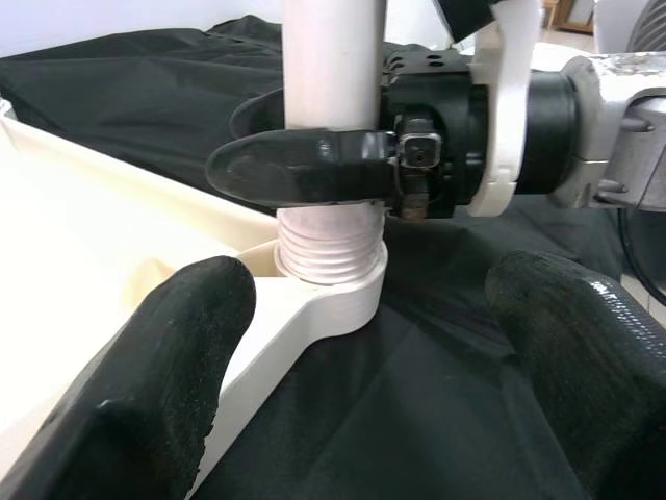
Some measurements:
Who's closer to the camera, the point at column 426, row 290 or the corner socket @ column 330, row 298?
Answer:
The closer one is the corner socket @ column 330, row 298.
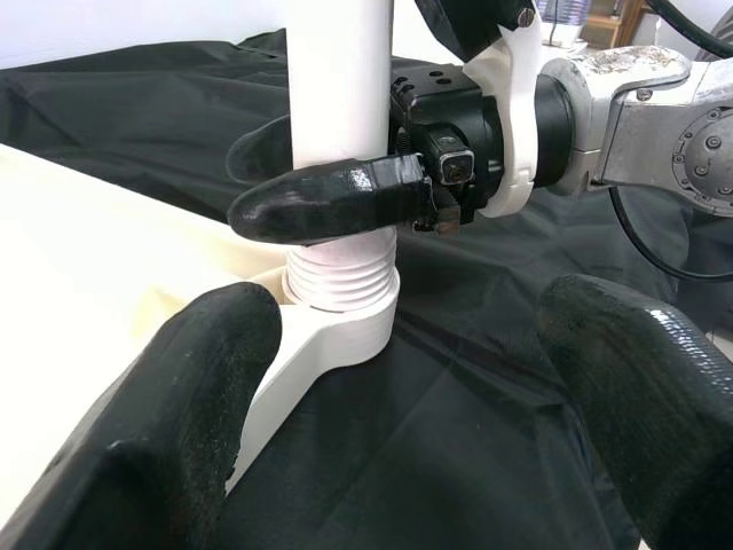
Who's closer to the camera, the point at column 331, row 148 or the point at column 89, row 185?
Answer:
The closer one is the point at column 331, row 148.
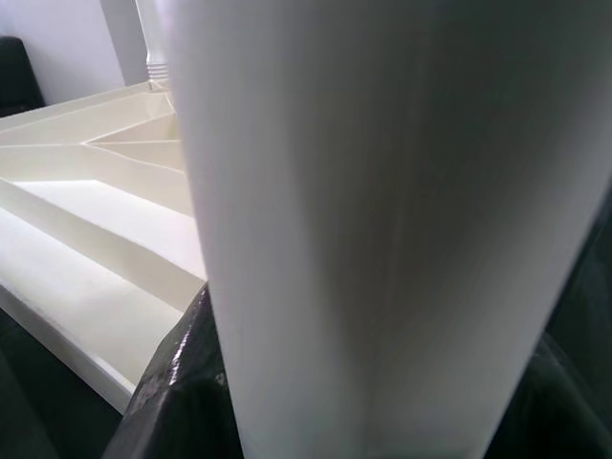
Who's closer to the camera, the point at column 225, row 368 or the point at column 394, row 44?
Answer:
The closer one is the point at column 394, row 44.
